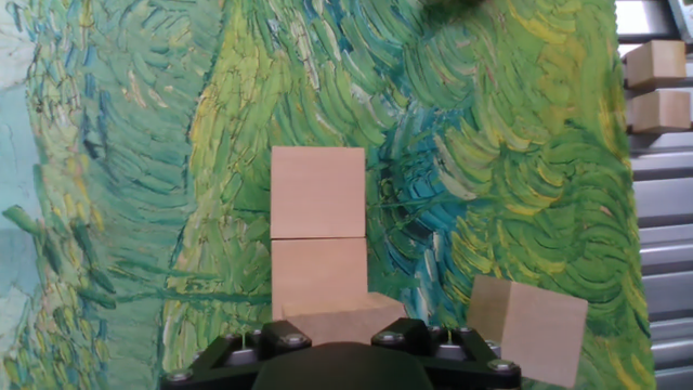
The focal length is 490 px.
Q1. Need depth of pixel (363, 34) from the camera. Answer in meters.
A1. roughly 0.387 m

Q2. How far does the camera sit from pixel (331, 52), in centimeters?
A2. roughly 38.1 cm

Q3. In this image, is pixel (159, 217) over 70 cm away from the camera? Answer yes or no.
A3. no

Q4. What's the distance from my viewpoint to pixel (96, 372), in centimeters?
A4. roughly 33.4 cm

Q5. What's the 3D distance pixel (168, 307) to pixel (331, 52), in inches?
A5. roughly 8.8 in

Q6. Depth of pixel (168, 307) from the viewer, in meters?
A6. roughly 0.344 m

